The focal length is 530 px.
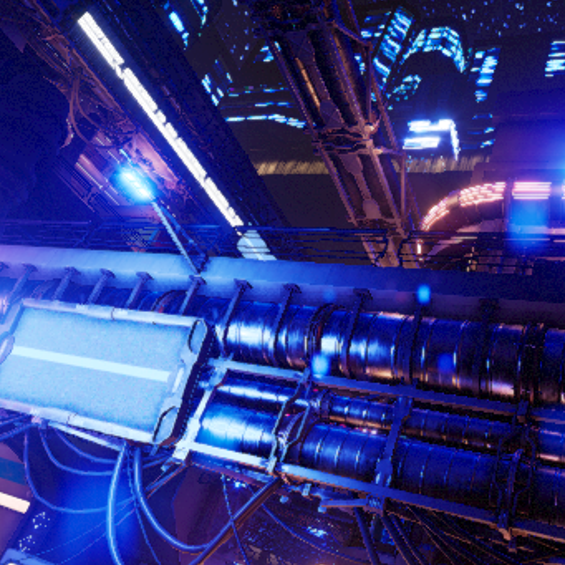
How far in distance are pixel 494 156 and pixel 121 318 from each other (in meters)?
16.7

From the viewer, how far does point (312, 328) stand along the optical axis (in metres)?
12.7

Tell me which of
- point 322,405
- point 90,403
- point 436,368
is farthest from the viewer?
point 90,403

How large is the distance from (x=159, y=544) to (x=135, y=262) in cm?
2230

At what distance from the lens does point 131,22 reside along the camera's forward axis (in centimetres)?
5132

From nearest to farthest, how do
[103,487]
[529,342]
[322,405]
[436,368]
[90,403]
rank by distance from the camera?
[529,342] → [436,368] → [322,405] → [90,403] → [103,487]

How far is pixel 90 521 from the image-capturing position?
107ft

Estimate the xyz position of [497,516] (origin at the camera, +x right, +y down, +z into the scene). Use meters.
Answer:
(3.91, 4.27, 8.81)

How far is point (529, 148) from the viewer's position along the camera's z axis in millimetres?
21783

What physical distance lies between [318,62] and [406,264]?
37.0ft

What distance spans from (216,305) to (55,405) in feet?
15.6

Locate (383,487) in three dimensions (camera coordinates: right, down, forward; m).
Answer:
(2.03, 4.12, 10.10)

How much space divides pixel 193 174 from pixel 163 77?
30.3 feet

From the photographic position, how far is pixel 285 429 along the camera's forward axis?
1211cm

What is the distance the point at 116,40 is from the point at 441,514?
50173 mm

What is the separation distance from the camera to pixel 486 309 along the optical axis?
10693mm

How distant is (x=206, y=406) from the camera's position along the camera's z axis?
1334 centimetres

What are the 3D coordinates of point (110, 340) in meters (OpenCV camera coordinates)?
(-4.31, 1.59, 14.76)

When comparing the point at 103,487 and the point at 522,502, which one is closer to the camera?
the point at 522,502

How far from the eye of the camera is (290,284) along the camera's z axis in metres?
13.5

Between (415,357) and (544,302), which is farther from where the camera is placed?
(415,357)

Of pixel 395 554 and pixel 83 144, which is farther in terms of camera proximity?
pixel 83 144

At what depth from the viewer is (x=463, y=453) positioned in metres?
10.2
